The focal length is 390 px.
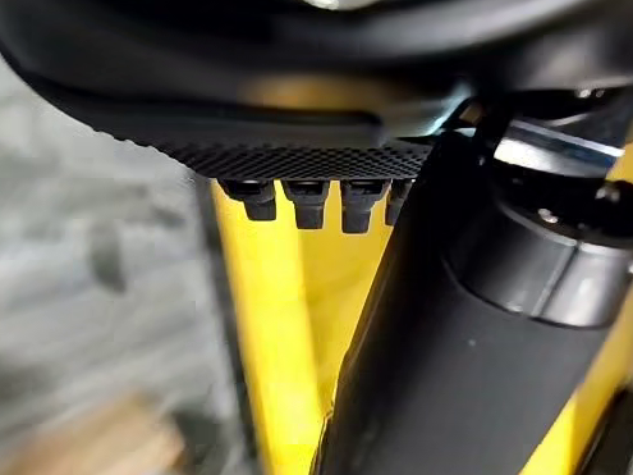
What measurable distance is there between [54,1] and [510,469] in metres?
0.111

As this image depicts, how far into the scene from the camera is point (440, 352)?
0.071 meters

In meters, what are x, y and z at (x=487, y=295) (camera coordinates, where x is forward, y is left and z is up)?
(0.062, -0.028, -0.010)

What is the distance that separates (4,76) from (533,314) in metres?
0.727

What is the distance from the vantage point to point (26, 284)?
60.8 centimetres

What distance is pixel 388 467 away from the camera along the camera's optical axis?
8.8 cm

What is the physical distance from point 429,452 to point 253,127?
76mm

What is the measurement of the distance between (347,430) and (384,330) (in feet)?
0.102

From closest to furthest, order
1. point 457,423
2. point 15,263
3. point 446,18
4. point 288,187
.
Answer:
point 446,18 → point 457,423 → point 288,187 → point 15,263

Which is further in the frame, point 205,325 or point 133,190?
point 205,325

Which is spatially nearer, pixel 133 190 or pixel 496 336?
pixel 496 336

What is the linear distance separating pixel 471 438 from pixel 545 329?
32 mm

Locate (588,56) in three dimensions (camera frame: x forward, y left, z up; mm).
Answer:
(49, -35, 23)

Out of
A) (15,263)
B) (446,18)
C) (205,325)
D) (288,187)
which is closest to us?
(446,18)

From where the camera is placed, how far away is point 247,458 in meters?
0.904

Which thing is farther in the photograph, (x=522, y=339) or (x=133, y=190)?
(x=133, y=190)

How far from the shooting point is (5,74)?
569 millimetres

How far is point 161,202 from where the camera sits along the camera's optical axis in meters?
0.722

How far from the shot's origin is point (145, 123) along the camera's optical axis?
7.0cm

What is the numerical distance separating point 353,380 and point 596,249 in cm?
5.7

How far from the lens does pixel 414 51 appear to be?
5.3cm

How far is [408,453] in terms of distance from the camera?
3.30 inches

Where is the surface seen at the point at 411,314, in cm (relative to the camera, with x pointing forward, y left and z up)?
(7.2, -1.8, -1.5)
